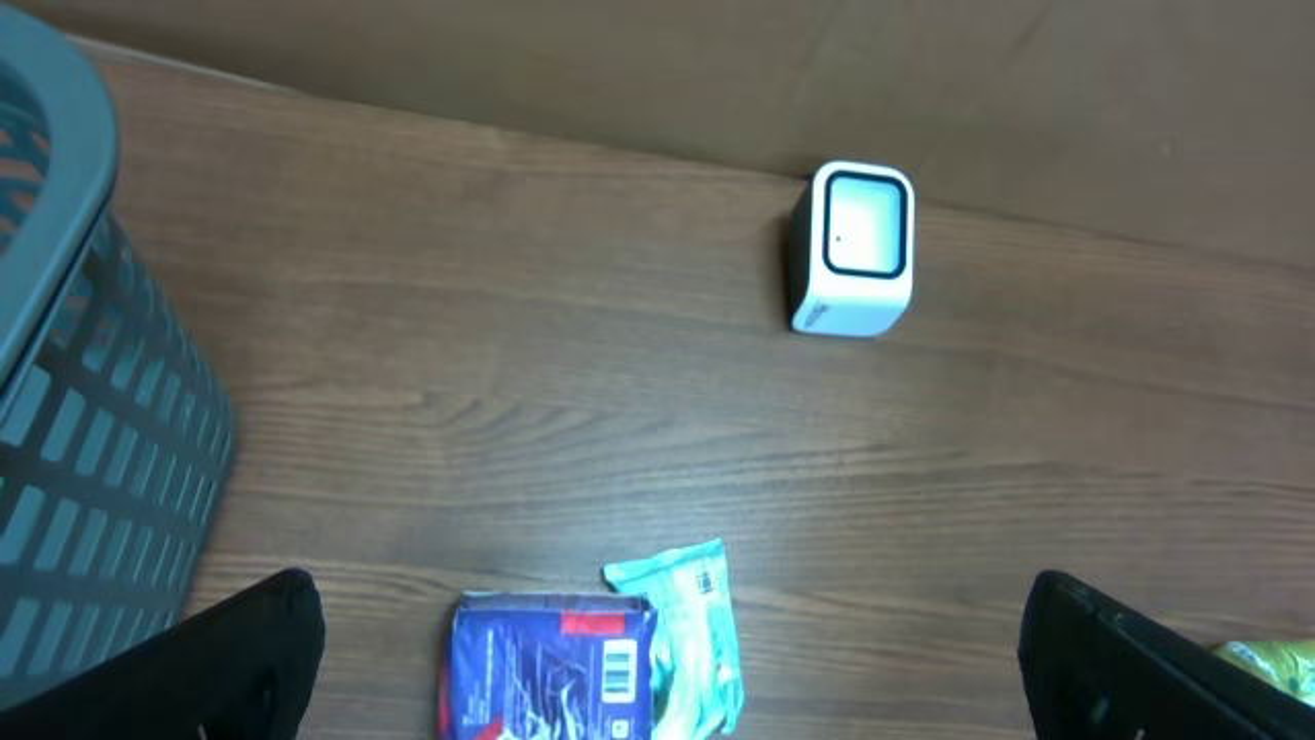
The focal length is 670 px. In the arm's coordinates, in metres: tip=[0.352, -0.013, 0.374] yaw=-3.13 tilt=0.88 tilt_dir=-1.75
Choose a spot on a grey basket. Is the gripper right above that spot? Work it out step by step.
Grey basket: at (116, 410)
Where the gripper would land: (533, 645)
Gap right in the picture ≈ -0.192 m
Gap up in the picture ≈ 0.089 m
Picture right, in the arm's axes = (cos(yaw), sin(yaw)) = (cos(-3.13), sin(-3.13)) = (-1.000, -0.012)
Picture up, in the arm's axes = (-sin(yaw), cos(yaw)) = (0.012, -1.000)
Move = gap right * picture right + gap up * picture up = -0.192 * (-1.000, -0.012) + 0.089 * (0.012, -1.000) = (0.193, -0.087) m
Target = tip + move = (0.352, -0.013) + (0.193, -0.087) = (0.545, -0.100) m
Distance to move = sqrt(0.193^2 + (-0.087)^2) = 0.212 m
Lined up (within 0.02 m)? 0.212 >= 0.02, so no
